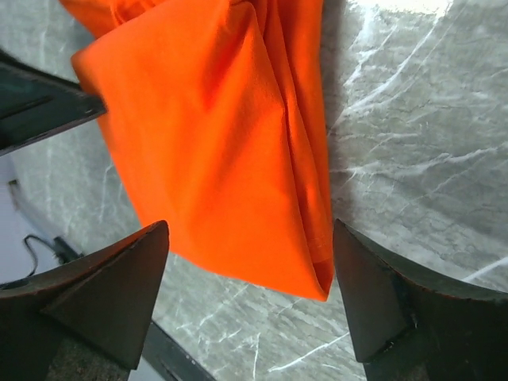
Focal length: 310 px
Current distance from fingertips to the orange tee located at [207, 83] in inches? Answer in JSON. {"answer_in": 3.0}
